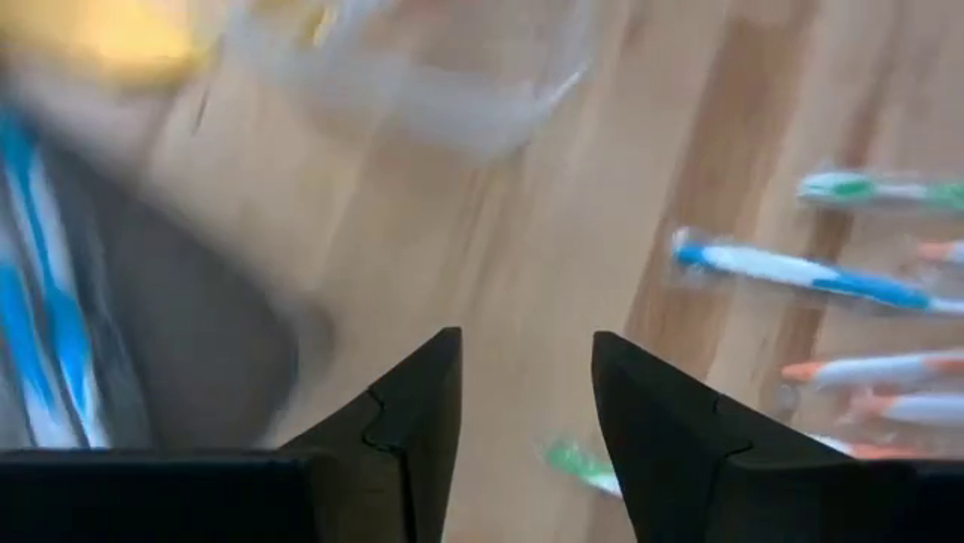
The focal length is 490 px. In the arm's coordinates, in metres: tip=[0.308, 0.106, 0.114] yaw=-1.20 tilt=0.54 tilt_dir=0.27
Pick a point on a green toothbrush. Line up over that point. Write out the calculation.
Green toothbrush: pixel (567, 457)
Where the gripper would land: (496, 366)
Gap right in the image ≈ 0.031 m
Gap up in the image ≈ -0.040 m
Image right, in the arm's axes = (cos(yaw), sin(yaw)) = (cos(-1.20), sin(-1.20)) = (0.362, -0.932)
Image up, in the arm's axes = (-sin(yaw), cos(yaw)) = (0.932, 0.362)
Move = gap right * image right + gap up * image up = 0.031 * (0.362, -0.932) + (-0.040) * (0.932, 0.362) = (-0.026, -0.043) m
New position = tip + move = (0.308, 0.106) + (-0.026, -0.043) = (0.282, 0.063) m
Distance to move = sqrt((-0.026)^2 + (-0.043)^2) = 0.050 m
Lined up before moving (within 0.02 m)? 0.050 >= 0.02, so no
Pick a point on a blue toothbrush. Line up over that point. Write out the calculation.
Blue toothbrush: pixel (35, 205)
Where the gripper would land: (496, 366)
Gap right in the image ≈ -0.183 m
Gap up in the image ≈ 0.062 m
Image right, in the arm's axes = (cos(yaw), sin(yaw)) = (cos(-1.20), sin(-1.20)) = (0.362, -0.932)
Image up, in the arm's axes = (-sin(yaw), cos(yaw)) = (0.932, 0.362)
Move = gap right * image right + gap up * image up = -0.183 * (0.362, -0.932) + 0.062 * (0.932, 0.362) = (-0.008, 0.193) m
New position = tip + move = (0.308, 0.106) + (-0.008, 0.193) = (0.300, 0.299) m
Distance to move = sqrt((-0.008)^2 + 0.193^2) = 0.193 m
Lined up before moving (within 0.02 m)? 0.193 >= 0.02, so no
